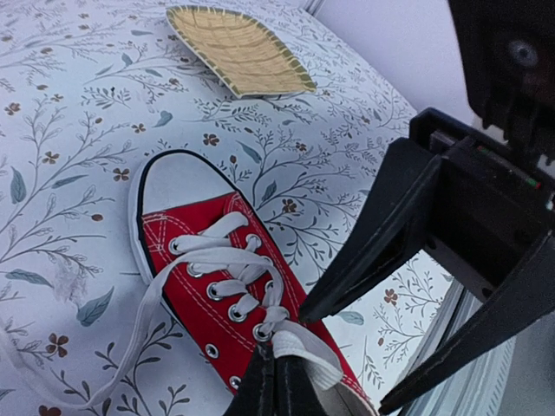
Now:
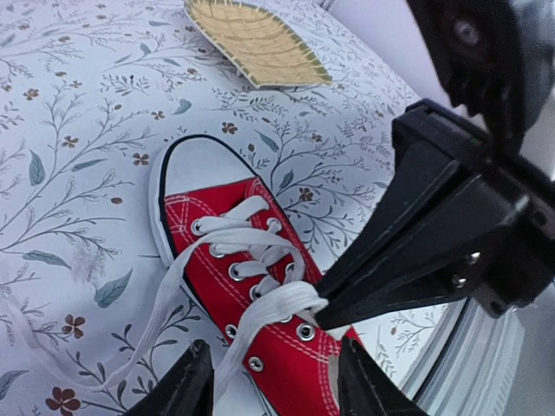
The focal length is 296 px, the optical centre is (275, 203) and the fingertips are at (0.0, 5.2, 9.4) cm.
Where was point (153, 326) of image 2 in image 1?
[135, 344]
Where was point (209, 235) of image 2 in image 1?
[186, 254]
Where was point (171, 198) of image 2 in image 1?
[148, 217]
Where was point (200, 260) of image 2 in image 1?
[178, 280]
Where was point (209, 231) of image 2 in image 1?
[186, 251]
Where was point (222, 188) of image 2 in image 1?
[200, 205]
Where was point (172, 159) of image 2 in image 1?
[149, 176]
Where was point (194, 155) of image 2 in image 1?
[172, 172]
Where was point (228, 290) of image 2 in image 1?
[206, 310]
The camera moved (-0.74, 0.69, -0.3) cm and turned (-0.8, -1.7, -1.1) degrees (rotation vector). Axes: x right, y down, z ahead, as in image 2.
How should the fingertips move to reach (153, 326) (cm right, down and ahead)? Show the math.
In image 1: (135, 344)
Lens distortion: too large to triangulate
Depth by eye ~ 15.6 cm
Right of the camera ~ -7.2 cm
Down from the camera ~ 7.3 cm
Offset = (right, down, depth) - fingertips = (-7.2, 7.3, 15.6) - (0.0, 5.2, 9.4) = (-7.2, 2.1, 6.2) cm
Between the fingers? no
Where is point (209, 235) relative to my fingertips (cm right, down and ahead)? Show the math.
In image 1: (186, 254)
Lens distortion: too large to triangulate
Depth by eye ~ 14.7 cm
Right of the camera = (x - centre x) * depth / focal length = (209 - 275) * 14.7 / 296 = -3.3 cm
Down from the camera = (y - centre y) * depth / focal length = (235 - 203) * 14.7 / 296 = 1.6 cm
Offset = (right, down, depth) - fingertips = (-3.3, 1.6, 14.7) - (0.0, 5.2, 9.4) = (-3.3, -3.6, 5.3) cm
Between the fingers? no
